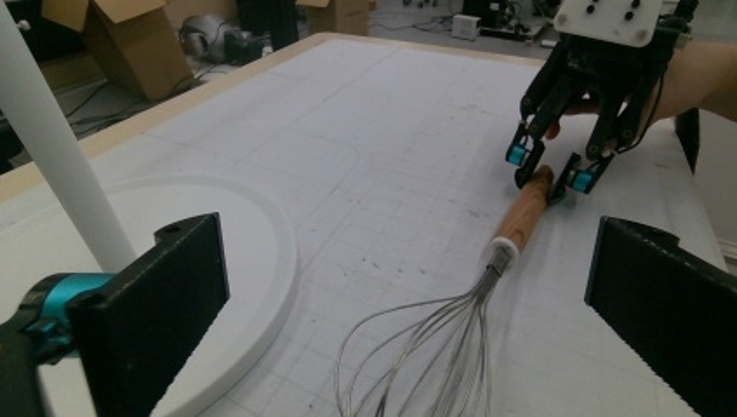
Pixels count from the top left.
1. Pixel (706, 99) further away than pixel (543, 271)? (Y/N)
Y
2. What's the length of the vector from pixel (285, 306) to pixel (331, 101)? Use centimeters. No need to be exact. Digits only.
31
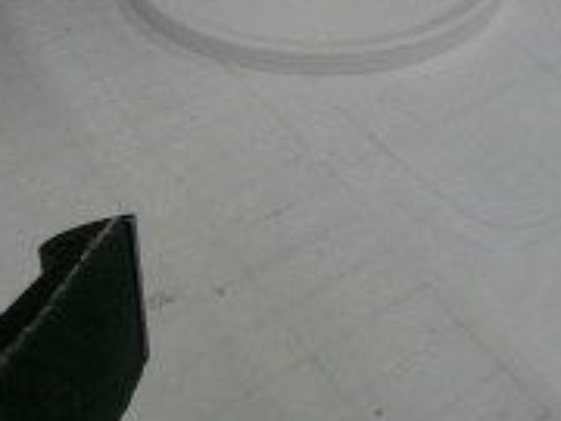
3. Pixel (35, 382) further away than pixel (338, 198)? (Y/N)
N
4. What's the length of the vector from pixel (232, 241) to pixel (534, 207)? Use centimeters. No need to be exact. Digits only.
12
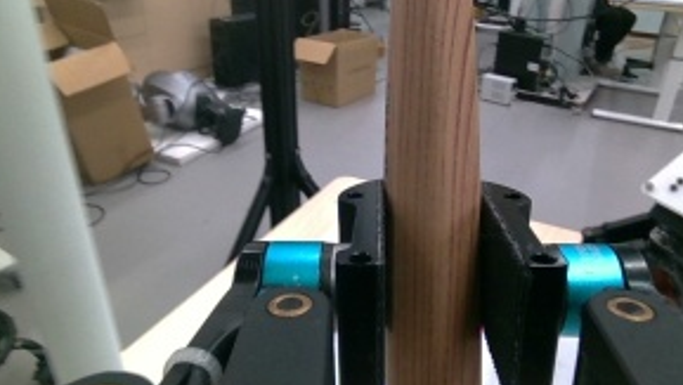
5. Pixel (584, 64) further away than pixel (577, 211)? (Y/N)
Y
6. What's the length of the vector from pixel (639, 24) to pixel (206, 93)? Use centimeters. No need to be exact. Digits only.
343
